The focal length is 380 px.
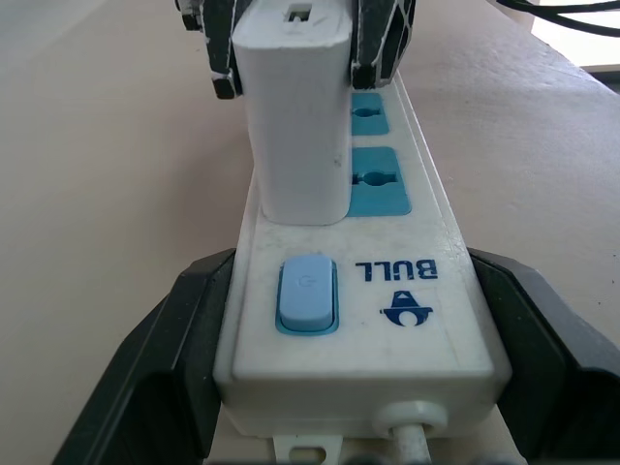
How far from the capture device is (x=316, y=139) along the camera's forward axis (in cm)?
7.9

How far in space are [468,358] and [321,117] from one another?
0.178ft

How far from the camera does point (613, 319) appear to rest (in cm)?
11.5

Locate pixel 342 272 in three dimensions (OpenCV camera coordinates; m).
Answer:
(0.007, 0.009, 0.087)

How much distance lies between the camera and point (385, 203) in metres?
0.103

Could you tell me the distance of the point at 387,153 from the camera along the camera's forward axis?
120mm

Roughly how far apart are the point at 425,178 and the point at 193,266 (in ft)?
0.228

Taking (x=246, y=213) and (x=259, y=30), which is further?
(x=246, y=213)

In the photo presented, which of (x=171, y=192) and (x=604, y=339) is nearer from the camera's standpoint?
(x=604, y=339)

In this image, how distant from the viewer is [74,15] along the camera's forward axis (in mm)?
371

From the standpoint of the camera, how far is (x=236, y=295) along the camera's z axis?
0.086 m

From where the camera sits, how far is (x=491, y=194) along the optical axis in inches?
6.18

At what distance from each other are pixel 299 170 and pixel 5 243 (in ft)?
0.451

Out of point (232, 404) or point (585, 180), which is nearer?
point (232, 404)

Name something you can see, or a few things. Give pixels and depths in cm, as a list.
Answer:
- power strip (426, 319): 7.7 cm
- white charger (295, 125): 7.6 cm

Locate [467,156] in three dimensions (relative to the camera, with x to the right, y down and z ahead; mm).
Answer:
(73, -36, 176)

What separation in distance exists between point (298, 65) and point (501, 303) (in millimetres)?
61

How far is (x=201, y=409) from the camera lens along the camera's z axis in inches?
2.67
